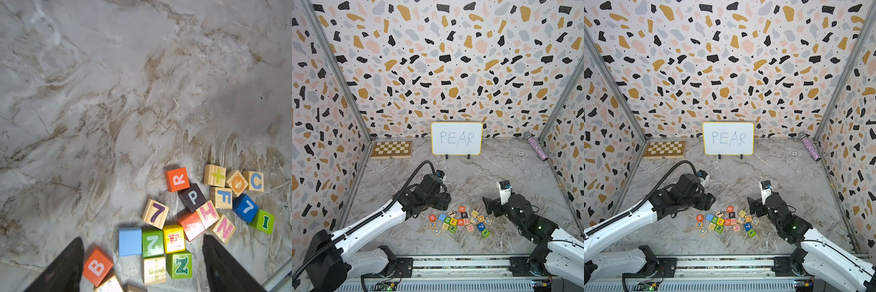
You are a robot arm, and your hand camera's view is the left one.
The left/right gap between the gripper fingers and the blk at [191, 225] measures 2.6 in to the right.
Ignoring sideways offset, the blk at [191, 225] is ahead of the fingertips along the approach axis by 4.1 in.
